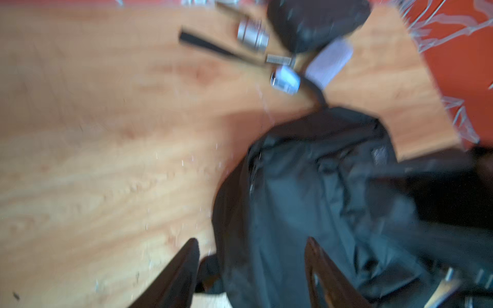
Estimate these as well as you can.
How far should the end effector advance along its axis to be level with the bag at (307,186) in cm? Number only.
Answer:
19.7
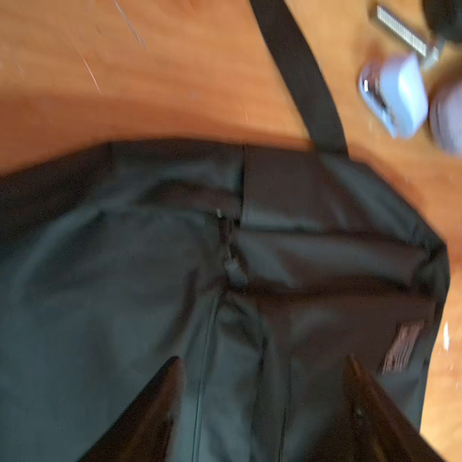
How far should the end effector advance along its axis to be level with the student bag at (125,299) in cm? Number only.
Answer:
6.5
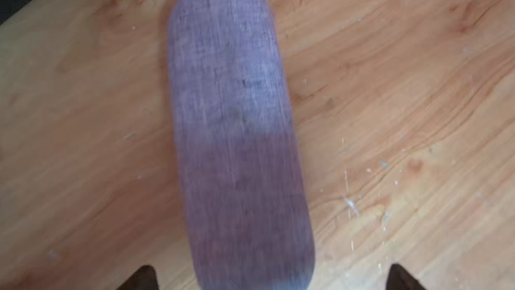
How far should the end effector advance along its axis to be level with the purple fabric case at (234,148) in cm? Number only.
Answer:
6.2
